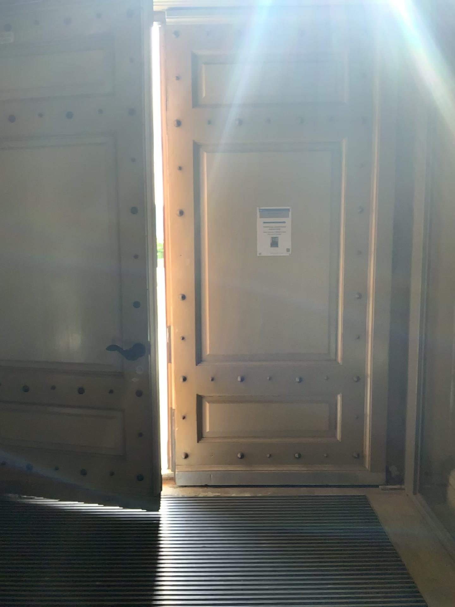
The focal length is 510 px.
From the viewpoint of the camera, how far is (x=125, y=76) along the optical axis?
2.73m

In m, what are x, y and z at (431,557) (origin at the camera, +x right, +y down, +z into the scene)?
(1.00, 1.28, 2.49)

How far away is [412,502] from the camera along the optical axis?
302 cm

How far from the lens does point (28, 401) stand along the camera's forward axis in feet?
10.2

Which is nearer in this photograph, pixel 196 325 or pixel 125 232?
pixel 125 232

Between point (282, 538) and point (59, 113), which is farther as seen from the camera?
point (59, 113)

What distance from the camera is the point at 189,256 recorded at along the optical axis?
10.4 feet

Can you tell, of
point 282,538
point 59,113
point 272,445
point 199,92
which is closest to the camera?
point 282,538

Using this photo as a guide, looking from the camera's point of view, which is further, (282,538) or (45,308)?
(45,308)

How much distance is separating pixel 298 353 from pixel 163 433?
1.04m

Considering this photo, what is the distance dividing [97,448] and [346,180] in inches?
86.6

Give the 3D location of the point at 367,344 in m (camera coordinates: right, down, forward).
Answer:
(0.88, 0.29, 3.16)

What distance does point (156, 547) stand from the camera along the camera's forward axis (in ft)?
8.55

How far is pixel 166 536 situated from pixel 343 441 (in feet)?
4.12

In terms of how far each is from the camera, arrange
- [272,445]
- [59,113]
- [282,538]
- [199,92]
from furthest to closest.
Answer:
[272,445] > [199,92] > [59,113] > [282,538]

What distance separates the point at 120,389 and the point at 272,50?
2.18 meters

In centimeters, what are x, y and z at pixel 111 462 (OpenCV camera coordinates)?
(-69, 99, 302)

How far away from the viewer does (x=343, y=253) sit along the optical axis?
3117 mm

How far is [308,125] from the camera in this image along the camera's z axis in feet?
9.98

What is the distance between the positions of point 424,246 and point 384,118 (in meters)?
0.80

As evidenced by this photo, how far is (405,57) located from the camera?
2.95 meters

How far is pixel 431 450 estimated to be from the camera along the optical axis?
307cm

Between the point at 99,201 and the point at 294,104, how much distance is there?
1.29 m
